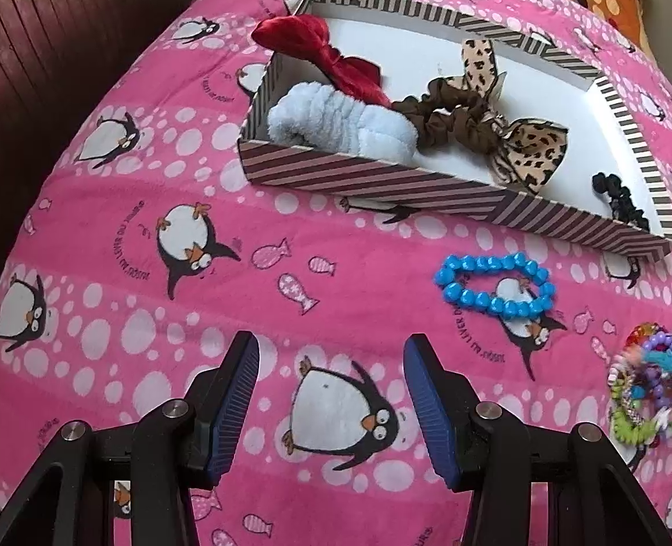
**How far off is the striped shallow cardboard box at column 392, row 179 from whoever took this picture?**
18.2 cm

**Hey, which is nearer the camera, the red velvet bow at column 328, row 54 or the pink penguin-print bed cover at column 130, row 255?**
the pink penguin-print bed cover

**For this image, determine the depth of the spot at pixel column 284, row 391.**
15.8 cm

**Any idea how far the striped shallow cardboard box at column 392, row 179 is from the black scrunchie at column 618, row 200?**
18.6 cm

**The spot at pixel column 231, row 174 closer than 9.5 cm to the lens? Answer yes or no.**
no

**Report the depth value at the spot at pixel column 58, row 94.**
27.6 cm

